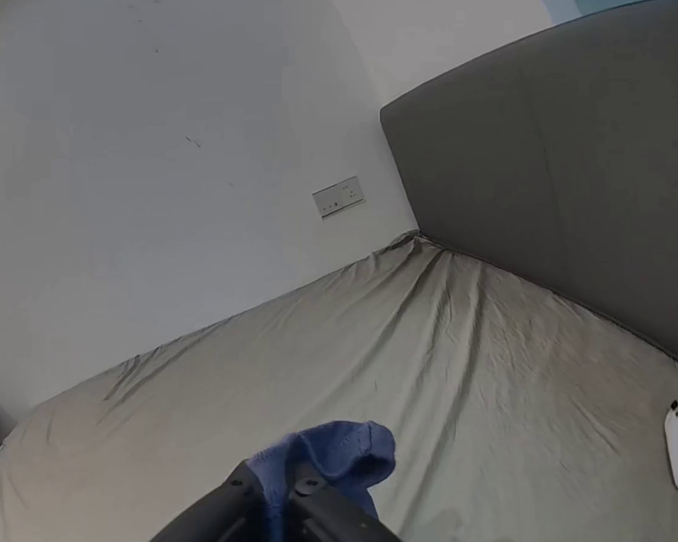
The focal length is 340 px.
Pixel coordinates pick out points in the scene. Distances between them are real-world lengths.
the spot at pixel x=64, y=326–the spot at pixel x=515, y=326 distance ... 1556 mm
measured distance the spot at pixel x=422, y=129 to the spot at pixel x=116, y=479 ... 1184 mm
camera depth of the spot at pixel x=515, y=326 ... 626 mm
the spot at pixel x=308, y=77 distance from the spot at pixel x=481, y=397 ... 1118 mm
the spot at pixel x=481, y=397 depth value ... 501 mm
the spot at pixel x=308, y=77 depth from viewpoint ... 1105 mm
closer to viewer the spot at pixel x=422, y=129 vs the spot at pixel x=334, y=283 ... the spot at pixel x=422, y=129
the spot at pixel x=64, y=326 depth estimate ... 1085 mm
